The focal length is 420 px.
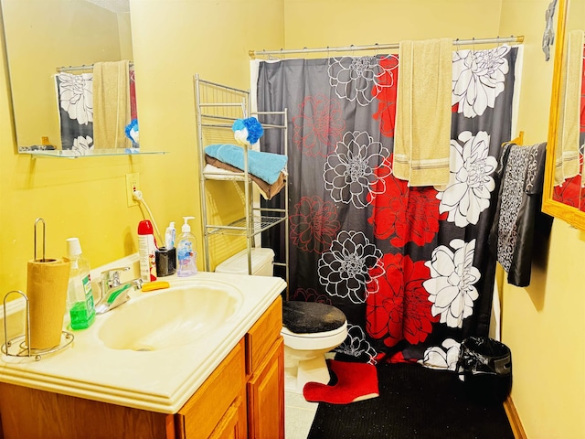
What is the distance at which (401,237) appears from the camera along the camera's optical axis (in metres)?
2.44

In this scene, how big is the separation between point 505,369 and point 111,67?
2.22 metres

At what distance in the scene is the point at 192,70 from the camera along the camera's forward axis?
1.86m

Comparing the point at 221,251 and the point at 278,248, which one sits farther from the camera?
the point at 278,248

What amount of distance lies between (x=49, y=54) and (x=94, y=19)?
23cm

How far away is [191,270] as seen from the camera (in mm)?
1570

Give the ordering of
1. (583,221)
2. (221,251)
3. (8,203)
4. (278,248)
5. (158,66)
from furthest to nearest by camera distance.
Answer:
(278,248), (221,251), (158,66), (583,221), (8,203)

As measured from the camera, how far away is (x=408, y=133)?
2293mm

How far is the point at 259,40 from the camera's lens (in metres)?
2.59

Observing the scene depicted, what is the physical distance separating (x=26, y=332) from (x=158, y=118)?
954mm

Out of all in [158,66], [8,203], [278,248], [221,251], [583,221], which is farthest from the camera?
[278,248]

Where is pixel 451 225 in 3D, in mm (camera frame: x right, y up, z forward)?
(907, -34, 2398)

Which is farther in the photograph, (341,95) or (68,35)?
(341,95)

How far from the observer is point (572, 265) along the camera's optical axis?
4.81ft

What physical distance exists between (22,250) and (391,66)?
1.98 meters

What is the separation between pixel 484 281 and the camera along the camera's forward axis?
243 cm

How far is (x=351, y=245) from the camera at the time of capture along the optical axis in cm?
253

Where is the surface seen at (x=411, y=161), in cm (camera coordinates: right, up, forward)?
(66, 32, 232)

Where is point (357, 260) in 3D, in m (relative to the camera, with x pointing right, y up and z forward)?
(0.40, -0.25, 2.54)

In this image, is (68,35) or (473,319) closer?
(68,35)

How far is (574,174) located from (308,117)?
1454 millimetres

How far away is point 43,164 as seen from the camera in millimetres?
1159

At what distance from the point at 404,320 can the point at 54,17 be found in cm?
227
